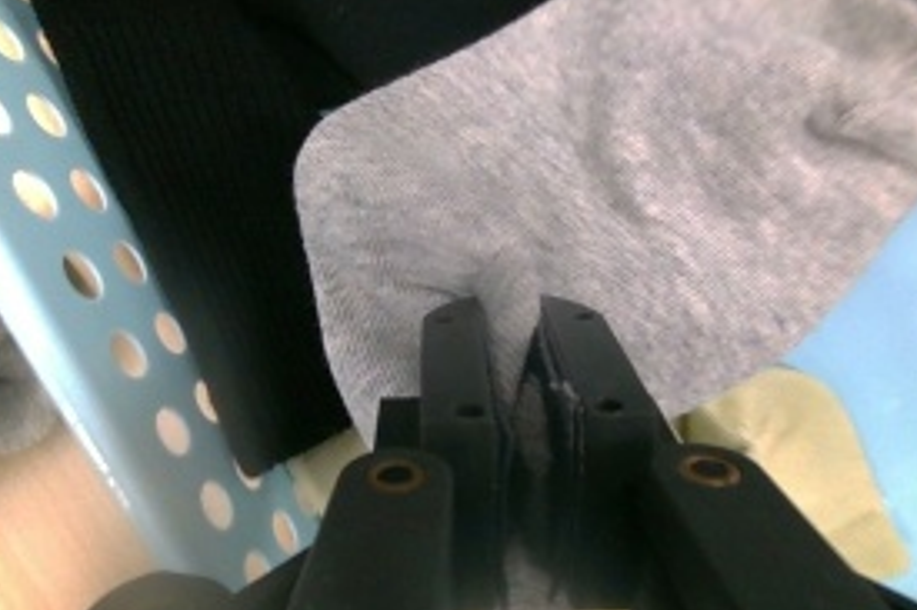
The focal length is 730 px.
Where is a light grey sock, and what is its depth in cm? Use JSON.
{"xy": [658, 161], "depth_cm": 14.9}
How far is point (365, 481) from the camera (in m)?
0.070
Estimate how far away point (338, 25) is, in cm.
16.7
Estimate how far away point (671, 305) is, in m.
0.145
